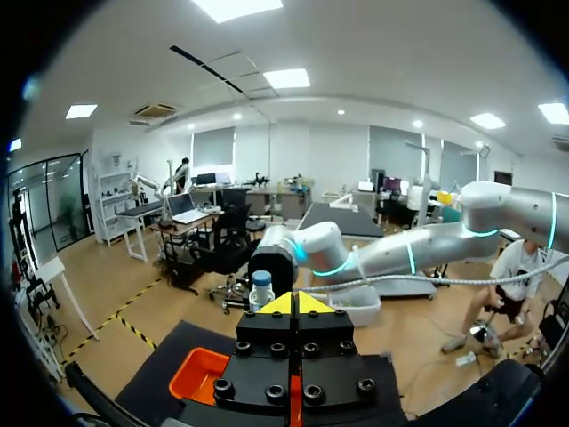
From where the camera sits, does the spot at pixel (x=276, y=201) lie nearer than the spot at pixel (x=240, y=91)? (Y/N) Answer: N
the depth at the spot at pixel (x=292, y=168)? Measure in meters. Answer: 4.77
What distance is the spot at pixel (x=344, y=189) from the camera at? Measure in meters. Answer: 3.39
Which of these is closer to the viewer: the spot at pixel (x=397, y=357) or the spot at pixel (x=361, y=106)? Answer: spot at pixel (x=397, y=357)
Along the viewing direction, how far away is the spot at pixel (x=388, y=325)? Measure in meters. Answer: 1.35
